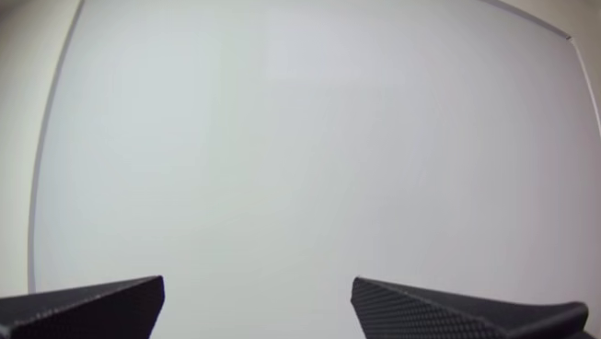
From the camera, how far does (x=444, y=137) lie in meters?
0.707

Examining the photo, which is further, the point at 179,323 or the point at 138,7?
the point at 138,7

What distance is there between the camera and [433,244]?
25.83 inches

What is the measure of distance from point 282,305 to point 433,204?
39.6 centimetres

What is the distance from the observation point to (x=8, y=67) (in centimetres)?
68.8

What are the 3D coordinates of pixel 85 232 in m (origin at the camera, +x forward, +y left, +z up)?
(0.601, 0.493, -0.137)

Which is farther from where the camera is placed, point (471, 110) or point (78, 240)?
point (471, 110)

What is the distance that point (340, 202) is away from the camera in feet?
2.162

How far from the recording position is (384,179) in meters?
0.676

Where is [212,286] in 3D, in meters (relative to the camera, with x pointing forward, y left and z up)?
(0.600, 0.177, -0.237)

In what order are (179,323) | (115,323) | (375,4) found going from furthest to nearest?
(375,4) → (179,323) → (115,323)

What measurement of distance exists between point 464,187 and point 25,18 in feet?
4.931

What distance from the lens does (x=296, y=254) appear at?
0.629m

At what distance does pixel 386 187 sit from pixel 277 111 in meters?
0.287

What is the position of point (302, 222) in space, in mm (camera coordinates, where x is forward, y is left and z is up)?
(644, -4, -107)

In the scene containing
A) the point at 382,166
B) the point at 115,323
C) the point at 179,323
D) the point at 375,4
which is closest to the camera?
the point at 115,323

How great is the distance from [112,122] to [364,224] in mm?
626

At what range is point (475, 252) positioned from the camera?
0.660m

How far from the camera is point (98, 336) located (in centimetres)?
5.5

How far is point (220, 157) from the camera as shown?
0.661 m

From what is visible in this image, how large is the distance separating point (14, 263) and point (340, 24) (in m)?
1.069

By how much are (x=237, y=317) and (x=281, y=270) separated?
0.134 m
